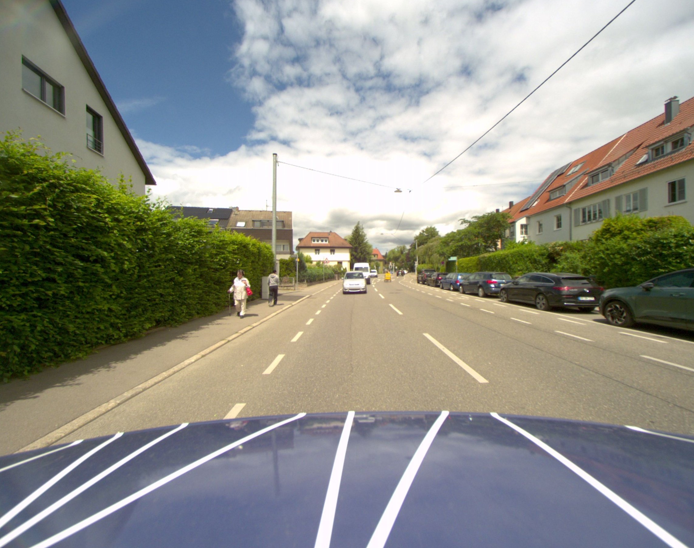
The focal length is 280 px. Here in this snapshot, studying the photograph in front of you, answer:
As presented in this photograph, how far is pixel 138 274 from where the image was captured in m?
6.02

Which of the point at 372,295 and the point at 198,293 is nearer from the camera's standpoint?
the point at 198,293

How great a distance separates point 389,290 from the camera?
22036mm

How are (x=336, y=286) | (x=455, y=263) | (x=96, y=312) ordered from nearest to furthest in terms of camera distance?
1. (x=96, y=312)
2. (x=336, y=286)
3. (x=455, y=263)

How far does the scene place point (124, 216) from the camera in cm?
549

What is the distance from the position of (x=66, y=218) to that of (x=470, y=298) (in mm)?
16195

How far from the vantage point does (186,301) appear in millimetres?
8010

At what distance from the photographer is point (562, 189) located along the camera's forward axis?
94.2 ft

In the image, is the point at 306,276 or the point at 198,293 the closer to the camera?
the point at 198,293

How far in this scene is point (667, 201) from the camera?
17133mm

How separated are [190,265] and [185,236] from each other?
87cm

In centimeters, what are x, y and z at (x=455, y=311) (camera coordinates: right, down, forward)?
(418, 146, 1058)

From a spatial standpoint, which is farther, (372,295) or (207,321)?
(372,295)

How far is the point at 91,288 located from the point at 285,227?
32038 mm

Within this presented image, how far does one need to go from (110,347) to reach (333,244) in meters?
58.4

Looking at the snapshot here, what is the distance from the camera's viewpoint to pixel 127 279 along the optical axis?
18.3 ft

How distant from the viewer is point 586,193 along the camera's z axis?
23.1 metres

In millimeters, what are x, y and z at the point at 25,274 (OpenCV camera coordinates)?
(-4424, 0, 3912)

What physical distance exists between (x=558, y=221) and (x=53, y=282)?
34.6 metres

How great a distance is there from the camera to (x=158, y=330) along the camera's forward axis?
7.24 m

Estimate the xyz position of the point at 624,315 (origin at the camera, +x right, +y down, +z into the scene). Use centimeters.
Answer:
(744, 111, 730)

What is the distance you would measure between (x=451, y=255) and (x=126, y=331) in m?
34.3

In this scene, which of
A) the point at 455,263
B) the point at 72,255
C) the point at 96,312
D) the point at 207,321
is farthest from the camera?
the point at 455,263
